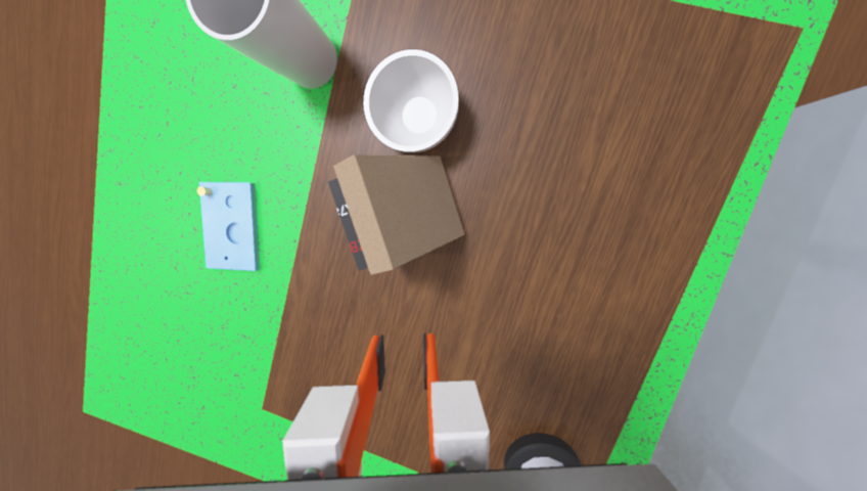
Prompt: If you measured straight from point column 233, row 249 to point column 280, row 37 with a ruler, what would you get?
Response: About 10.1 inches.

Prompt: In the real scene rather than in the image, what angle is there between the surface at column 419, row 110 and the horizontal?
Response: About 0 deg.

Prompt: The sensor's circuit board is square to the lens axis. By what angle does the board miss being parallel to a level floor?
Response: About 12 deg.

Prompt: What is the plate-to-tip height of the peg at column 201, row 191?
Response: About 0.4 inches.

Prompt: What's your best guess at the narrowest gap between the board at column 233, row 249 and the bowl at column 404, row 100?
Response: About 7.1 inches.

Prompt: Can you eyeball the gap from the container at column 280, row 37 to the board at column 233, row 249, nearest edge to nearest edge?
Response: About 5.1 inches.

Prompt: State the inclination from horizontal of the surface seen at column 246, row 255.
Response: About 0 deg.

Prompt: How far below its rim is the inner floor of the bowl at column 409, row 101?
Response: About 1.8 inches.

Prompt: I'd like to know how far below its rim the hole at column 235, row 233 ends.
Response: About 0.2 inches.

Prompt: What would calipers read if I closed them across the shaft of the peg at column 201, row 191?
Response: About 0.4 inches.

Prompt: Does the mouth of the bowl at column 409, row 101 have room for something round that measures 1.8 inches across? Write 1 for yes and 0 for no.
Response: 1

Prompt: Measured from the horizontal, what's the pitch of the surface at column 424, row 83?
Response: About 49 deg.

